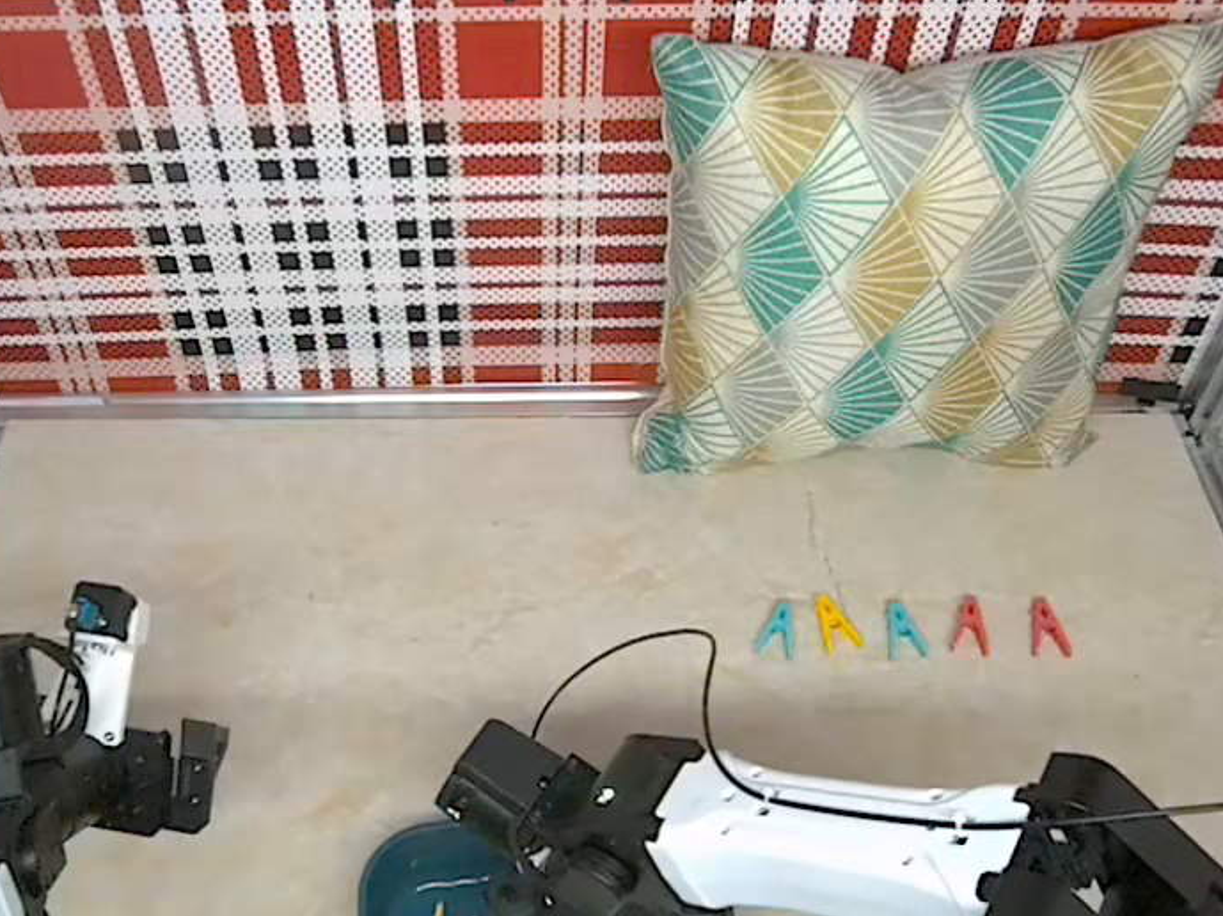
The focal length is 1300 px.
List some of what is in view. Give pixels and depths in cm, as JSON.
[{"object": "geometric patterned pillow", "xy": [923, 258], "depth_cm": 95.6}]
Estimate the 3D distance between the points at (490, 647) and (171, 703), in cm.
25.9
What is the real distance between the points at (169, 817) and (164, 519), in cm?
42.3
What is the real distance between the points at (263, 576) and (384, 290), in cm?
29.5
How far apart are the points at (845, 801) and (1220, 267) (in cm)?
83.4
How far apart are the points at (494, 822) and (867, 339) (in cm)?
50.7
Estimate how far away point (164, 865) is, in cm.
95.1
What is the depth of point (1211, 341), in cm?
122.8
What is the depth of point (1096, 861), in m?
0.550
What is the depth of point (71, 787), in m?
0.727
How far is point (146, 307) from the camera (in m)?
1.221
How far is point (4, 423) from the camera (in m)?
1.249
